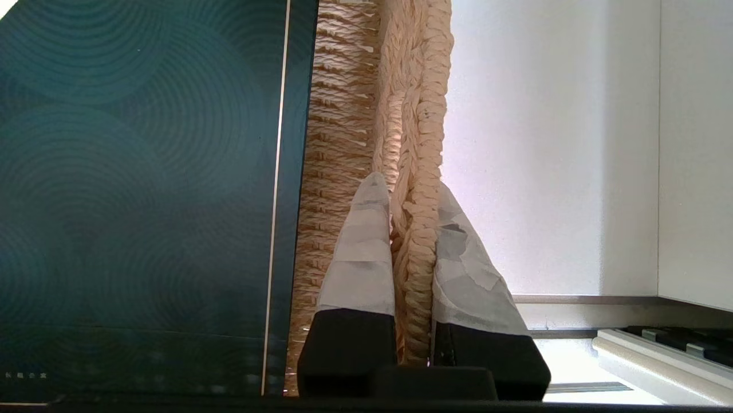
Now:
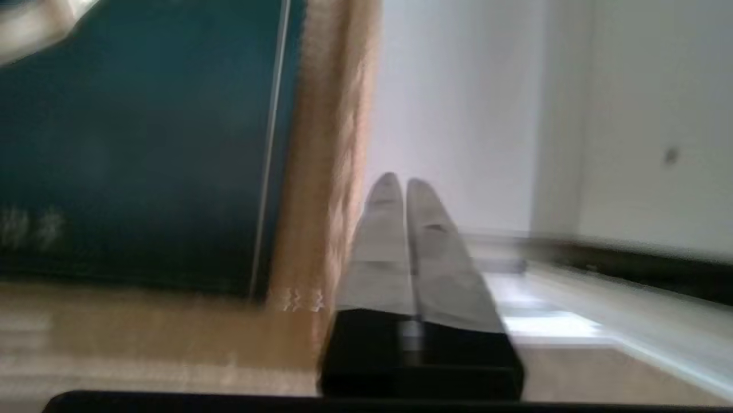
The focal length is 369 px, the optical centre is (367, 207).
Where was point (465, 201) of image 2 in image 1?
[523, 261]
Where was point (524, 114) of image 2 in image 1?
[587, 154]
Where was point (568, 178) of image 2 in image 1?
[642, 228]
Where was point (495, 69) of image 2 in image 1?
[551, 103]
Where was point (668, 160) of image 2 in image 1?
out of view
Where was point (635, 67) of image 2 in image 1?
out of view
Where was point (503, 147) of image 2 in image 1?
[564, 194]
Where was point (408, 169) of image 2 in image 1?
hidden
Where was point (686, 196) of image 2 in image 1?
out of view
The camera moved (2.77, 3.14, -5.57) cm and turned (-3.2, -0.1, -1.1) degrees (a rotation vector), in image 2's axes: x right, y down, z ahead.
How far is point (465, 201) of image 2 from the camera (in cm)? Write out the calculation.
In image 1: (523, 261)
Lens distortion: small
Without the rotation = (523, 261) rotated by (3.2, 0.1, 1.1) degrees = (522, 243)
Shift in x = 522 - 465 = 57 px
Pixels from centre = 522 - 367 = 155 px
Depth = (focal length * move right - pixels from centre * move ahead) / shift = (369 * 2.77 - 155 * (-5.57)) / 57 = (1022.13 - (-863.35)) / 57 = 1885.48 / 57 = 33.1 cm
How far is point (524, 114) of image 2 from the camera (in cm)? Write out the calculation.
In image 1: (587, 154)
Lens distortion: small
Without the rotation = (587, 154) rotated by (3.2, 0.1, 1.1) degrees = (591, 137)
Shift in x = 591 - 524 = 67 px
Pixels from centre = 591 - 367 = 224 px
Depth = (focal length * move right - pixels from centre * move ahead) / shift = (369 * 2.77 - 224 * (-5.57)) / 67 = (1022.13 - (-1247.68)) / 67 = 2269.81 / 67 = 33.9 cm
